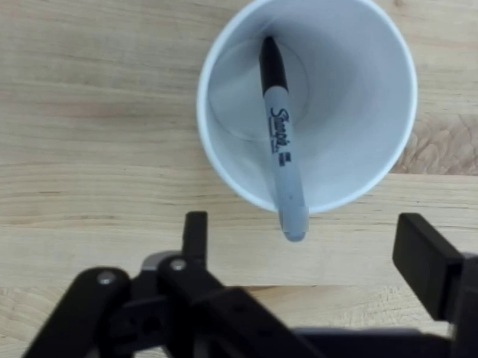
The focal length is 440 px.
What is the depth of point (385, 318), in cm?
33.6
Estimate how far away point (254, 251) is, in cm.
30.6
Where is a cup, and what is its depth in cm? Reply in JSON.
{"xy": [358, 100], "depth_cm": 21.0}
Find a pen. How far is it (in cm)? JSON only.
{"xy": [282, 139], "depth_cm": 19.0}
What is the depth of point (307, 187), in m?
0.20
